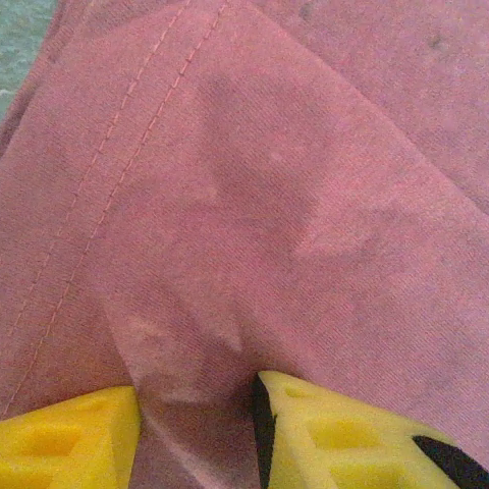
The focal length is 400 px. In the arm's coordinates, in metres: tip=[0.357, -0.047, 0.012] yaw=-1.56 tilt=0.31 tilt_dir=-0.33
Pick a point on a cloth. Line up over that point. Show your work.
Cloth: pixel (227, 191)
Going straight down, the gripper lands at: (192, 392)
Offset right in the image ≈ 0.009 m
Offset up in the image ≈ 0.047 m
Image right, in the arm's axes = (cos(yaw), sin(yaw)) = (cos(-1.56), sin(-1.56)) = (0.011, -1.000)
Image up, in the arm's axes = (-sin(yaw), cos(yaw)) = (1.000, 0.011)
Move = offset right × image right + offset up × image up = 0.009 × (0.011, -1.000) + 0.047 × (1.000, 0.011) = (0.047, -0.008) m
New position = tip + move = (0.357, -0.047) + (0.047, -0.008) = (0.404, -0.055) m
Length of the move = √(0.047² + (-0.008)²) = 0.048 m
Already lined up (within 0.02 m)? 0.048 ≥ 0.02, so no
